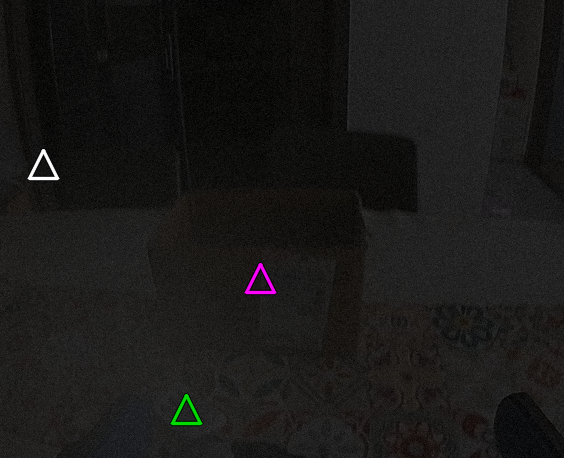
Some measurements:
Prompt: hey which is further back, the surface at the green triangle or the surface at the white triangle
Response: the surface at the white triangle

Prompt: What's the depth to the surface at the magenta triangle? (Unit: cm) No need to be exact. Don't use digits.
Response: forty-four centimetres

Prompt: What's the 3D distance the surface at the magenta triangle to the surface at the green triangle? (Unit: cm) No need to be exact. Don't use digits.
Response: seventeen centimetres

